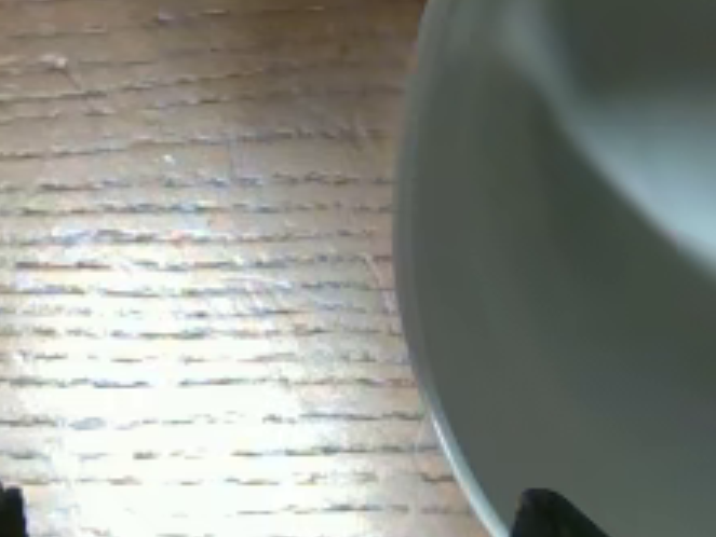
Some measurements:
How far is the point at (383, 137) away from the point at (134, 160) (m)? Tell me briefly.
They're about 0.033m apart.
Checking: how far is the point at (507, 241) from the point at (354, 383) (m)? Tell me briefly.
Around 0.030m, point to point.
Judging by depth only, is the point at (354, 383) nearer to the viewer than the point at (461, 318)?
No
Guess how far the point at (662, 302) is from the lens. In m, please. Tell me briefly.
Estimated at 0.144m.
